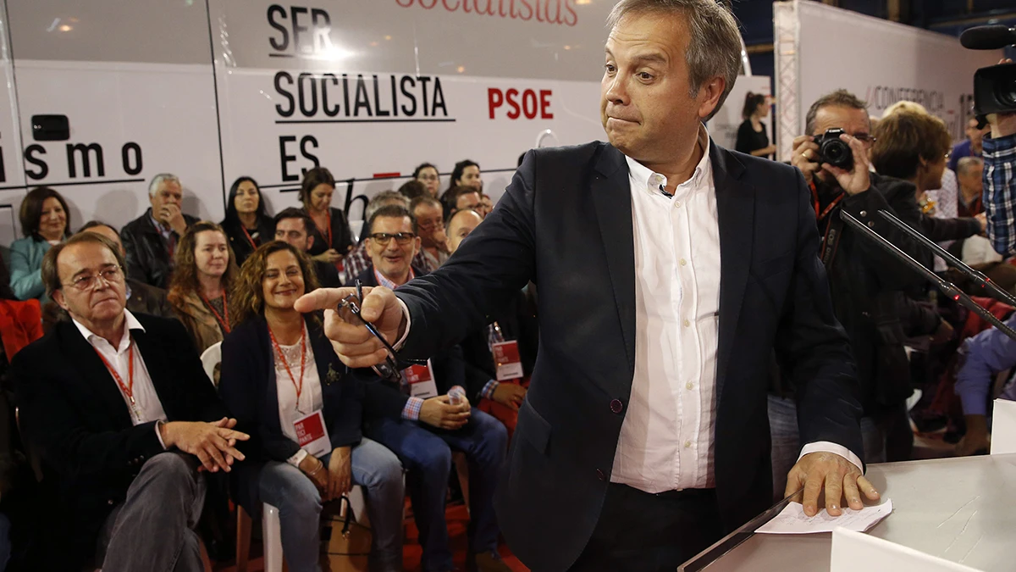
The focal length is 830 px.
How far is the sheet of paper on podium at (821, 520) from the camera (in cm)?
115.4
